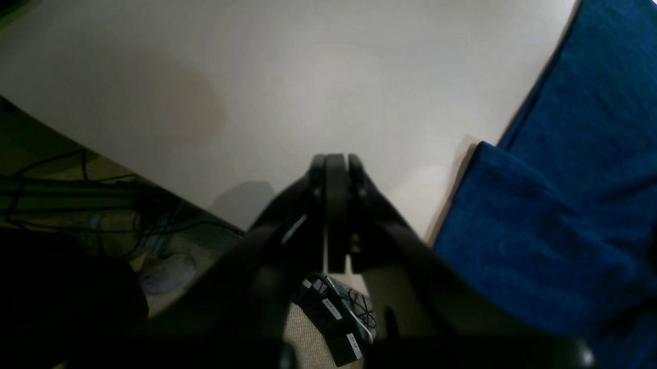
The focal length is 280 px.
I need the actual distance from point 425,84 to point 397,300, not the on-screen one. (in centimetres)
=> 16.0
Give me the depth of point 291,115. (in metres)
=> 0.184
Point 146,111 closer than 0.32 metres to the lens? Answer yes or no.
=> yes
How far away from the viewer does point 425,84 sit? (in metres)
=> 0.188
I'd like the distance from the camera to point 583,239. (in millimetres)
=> 183
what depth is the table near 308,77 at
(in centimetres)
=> 18.6
